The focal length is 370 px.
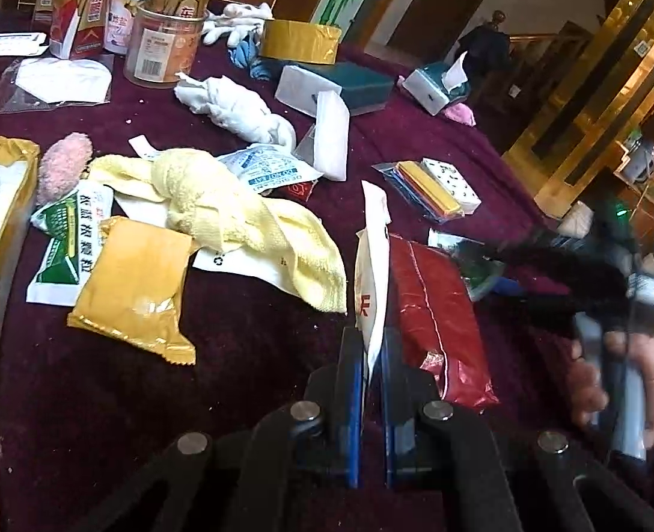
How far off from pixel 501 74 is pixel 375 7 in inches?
94.23

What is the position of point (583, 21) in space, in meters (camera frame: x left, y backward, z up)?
(-3.376, -3.269, 3.286)

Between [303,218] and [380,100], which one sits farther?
[380,100]

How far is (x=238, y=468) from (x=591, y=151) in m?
2.474

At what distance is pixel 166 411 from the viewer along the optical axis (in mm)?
159

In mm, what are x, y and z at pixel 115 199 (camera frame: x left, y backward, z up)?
(147, -222, 42)

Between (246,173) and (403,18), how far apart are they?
4.846m

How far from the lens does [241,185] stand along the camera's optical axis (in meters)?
0.214

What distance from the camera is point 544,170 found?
6.429 feet

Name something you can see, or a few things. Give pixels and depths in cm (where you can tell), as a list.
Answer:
- yellow towel (230,207): 20.9 cm
- thin white packet (372,280)
- dark red counter (230,376): 18.5 cm

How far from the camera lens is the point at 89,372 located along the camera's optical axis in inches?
5.96

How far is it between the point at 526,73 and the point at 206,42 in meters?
3.621

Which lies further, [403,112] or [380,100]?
[403,112]

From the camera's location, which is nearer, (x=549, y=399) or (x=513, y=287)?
(x=549, y=399)

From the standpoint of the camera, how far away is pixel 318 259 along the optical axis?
0.712 feet

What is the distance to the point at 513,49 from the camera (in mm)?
2695

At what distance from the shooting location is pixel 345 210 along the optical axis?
1.063 feet

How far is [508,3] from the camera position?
358.7 cm
